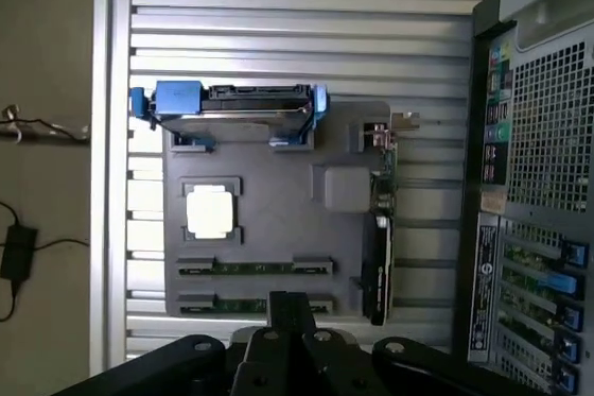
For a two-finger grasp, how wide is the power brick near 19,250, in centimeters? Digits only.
9.1
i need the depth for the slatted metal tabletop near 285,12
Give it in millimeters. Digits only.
403
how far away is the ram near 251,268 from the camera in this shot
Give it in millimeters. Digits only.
399
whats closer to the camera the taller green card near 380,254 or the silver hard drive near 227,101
silver hard drive
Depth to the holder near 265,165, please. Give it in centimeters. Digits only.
39.8
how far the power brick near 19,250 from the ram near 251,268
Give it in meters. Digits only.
1.135
